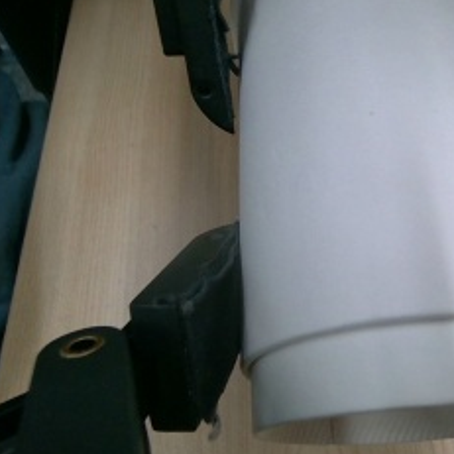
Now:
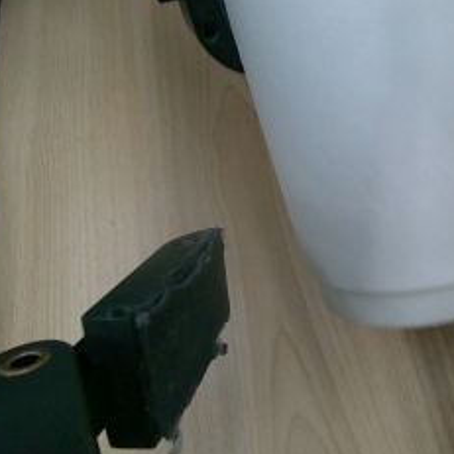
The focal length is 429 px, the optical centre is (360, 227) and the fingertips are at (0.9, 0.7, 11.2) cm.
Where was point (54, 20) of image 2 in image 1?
[119, 30]
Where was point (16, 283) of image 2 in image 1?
[60, 271]
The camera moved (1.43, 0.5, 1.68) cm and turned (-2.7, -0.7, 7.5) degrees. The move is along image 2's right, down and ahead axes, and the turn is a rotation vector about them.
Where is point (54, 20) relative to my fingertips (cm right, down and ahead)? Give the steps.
Match in image 1: (119, 30)
Lens distortion: small
Without the rotation = (119, 30) rotated by (2.7, 0.7, -7.5) degrees = (96, 40)
Shift in x = 96 - 54 = 42 px
Pixels from centre = 96 - 360 = -264 px
Depth = (focal length * move right - pixels from centre * move ahead) / shift = (429 * 1.43 - (-264) * 1.68) / 42 = (613.47 - (-443.52)) / 42 = 1056.99 / 42 = 25.2 cm
Right of the camera ~ -18.2 cm
Down from the camera ~ -12.3 cm
Offset = (right, down, depth) - fingertips = (-18.2, -12.3, 25.2) - (0.9, 0.7, 11.2) = (-19.1, -13.0, 14.0) cm
Would the fingertips close on that exact spot? no
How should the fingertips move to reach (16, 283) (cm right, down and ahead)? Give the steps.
Match in image 1: (60, 271)
Lens distortion: small
Without the rotation = (60, 271) rotated by (2.7, 0.7, -7.5) degrees = (76, 288)
Shift in x = 76 - 16 = 60 px
Pixels from centre = 76 - 360 = -284 px
Depth = (focal length * move right - pixels from centre * move ahead) / shift = (429 * 1.43 - (-284) * 1.68) / 60 = (613.47 - (-477.12)) / 60 = 1090.59 / 60 = 18.2 cm
Right of the camera ~ -14.8 cm
Down from the camera ~ 2.4 cm
Offset = (right, down, depth) - fingertips = (-14.8, 2.4, 18.2) - (0.9, 0.7, 11.2) = (-15.7, 1.7, 7.0) cm
Would the fingertips close on that exact spot? no
